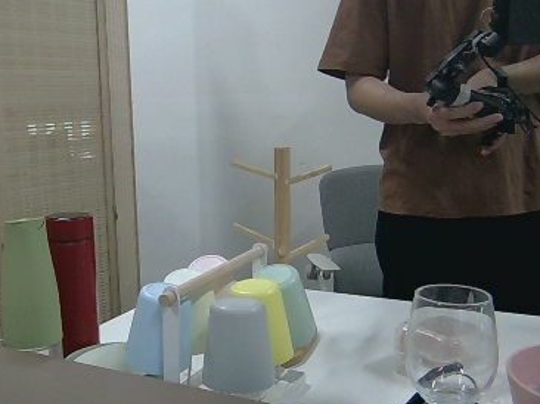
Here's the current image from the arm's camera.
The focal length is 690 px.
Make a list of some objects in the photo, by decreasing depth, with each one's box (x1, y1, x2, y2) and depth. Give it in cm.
1. gray office chair: [319, 165, 382, 296]; 217.8 cm
2. wooden mug tree: [232, 147, 332, 264]; 105.7 cm
3. red thermos bottle: [46, 212, 99, 357]; 85.9 cm
4. green vase: [0, 217, 62, 349]; 80.0 cm
5. yellow cup: [230, 279, 295, 366]; 74.9 cm
6. blue cup: [125, 282, 192, 377]; 74.0 cm
7. gray cup: [202, 296, 274, 394]; 67.8 cm

